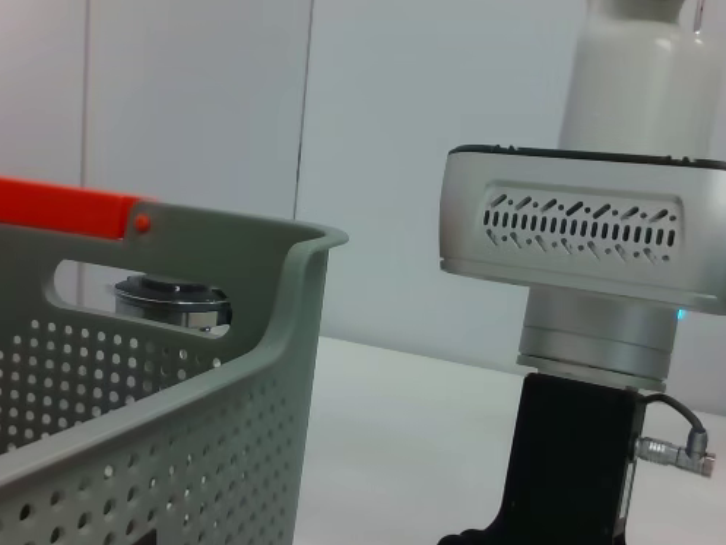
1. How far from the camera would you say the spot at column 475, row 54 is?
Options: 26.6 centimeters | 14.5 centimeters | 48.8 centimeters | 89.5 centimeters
89.5 centimeters
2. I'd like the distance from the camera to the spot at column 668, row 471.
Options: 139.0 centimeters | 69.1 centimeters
69.1 centimeters
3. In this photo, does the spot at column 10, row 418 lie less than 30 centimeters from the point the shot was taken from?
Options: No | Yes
No
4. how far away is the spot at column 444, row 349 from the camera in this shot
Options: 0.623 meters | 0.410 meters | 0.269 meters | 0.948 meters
0.948 meters
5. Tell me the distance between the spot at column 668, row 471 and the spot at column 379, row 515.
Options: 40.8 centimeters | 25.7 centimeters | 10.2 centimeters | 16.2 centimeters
25.7 centimeters
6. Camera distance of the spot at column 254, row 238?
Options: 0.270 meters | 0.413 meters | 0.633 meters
0.413 meters
